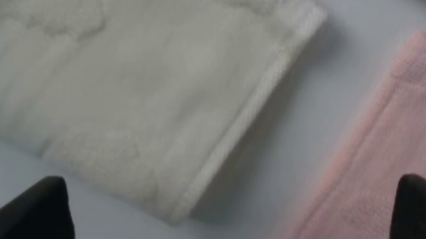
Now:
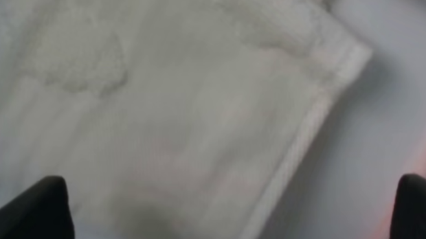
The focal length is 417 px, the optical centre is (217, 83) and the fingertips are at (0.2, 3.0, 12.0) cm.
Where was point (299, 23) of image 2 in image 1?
out of view
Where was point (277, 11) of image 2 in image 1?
out of view
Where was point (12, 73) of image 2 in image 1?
out of view
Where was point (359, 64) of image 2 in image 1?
[315, 24]
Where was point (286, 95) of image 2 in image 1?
[249, 50]
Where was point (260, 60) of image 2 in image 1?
[229, 17]
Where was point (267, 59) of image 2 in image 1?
[235, 16]
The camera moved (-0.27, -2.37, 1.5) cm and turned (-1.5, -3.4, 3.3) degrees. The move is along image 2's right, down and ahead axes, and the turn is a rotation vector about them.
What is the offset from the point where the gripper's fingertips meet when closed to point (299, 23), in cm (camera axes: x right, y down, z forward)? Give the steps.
In image 1: out of view, so can't triangulate
Depth by eye ≈ 14.9 cm
Right of the camera = (x − centre x) × depth ÷ focal length = (299 − 217) × 14.9 ÷ 417 = 2.9 cm
Down from the camera = (y − centre y) × depth ÷ focal length = (23 − 83) × 14.9 ÷ 417 = -2.1 cm
Offset = (right, down, depth) − fingertips = (2.9, -2.1, 14.9) − (0.2, 3.0, 12.0) = (2.7, -5.1, 2.9) cm
If I closed now, would that point be between the fingertips? no
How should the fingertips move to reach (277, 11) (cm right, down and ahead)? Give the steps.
In image 1: out of view, so can't triangulate
Depth by eye ≈ 15.0 cm
Right of the camera = (x − centre x) × depth ÷ focal length = (277 − 217) × 15.0 ÷ 417 = 2.2 cm
Down from the camera = (y − centre y) × depth ÷ focal length = (11 − 83) × 15.0 ÷ 417 = -2.6 cm
Offset = (right, down, depth) − fingertips = (2.2, -2.6, 15.0) − (0.2, 3.0, 12.0) = (2.0, -5.6, 3.0) cm
If I closed now, would that point be between the fingertips? no
